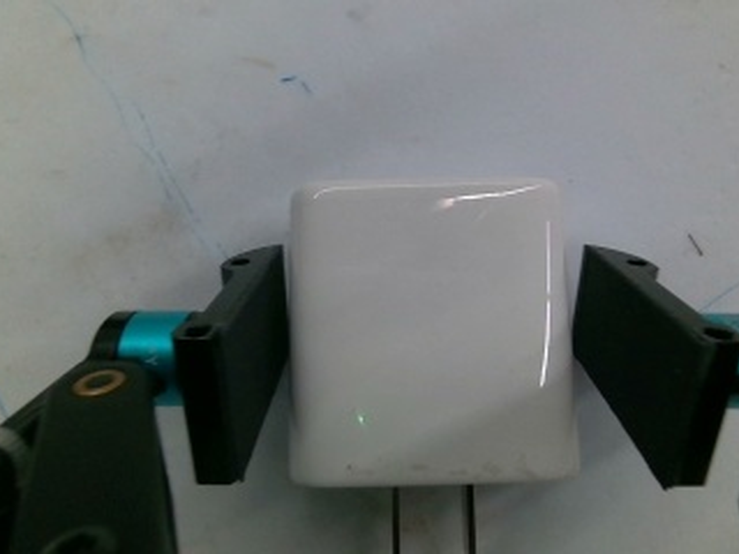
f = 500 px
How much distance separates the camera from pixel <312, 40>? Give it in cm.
11.6
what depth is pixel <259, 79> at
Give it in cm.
11.5
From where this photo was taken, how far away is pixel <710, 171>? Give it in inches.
4.3
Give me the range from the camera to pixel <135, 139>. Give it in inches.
4.4
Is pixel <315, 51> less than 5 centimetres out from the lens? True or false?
False.
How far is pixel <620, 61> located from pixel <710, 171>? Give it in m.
0.032
